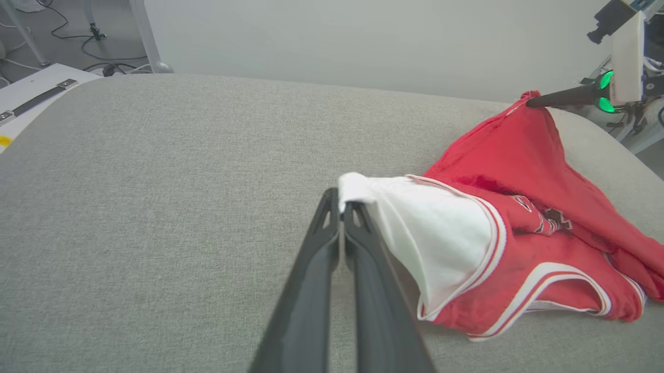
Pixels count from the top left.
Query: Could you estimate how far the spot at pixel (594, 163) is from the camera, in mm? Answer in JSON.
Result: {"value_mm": 432}
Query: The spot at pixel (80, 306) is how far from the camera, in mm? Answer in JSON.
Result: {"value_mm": 167}
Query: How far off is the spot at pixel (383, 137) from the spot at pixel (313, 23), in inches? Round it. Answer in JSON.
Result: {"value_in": 14}
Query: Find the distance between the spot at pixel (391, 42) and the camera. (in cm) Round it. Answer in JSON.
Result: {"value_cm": 56}
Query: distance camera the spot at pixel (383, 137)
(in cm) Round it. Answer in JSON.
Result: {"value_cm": 34}
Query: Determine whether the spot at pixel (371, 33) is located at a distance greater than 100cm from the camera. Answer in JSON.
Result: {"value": false}
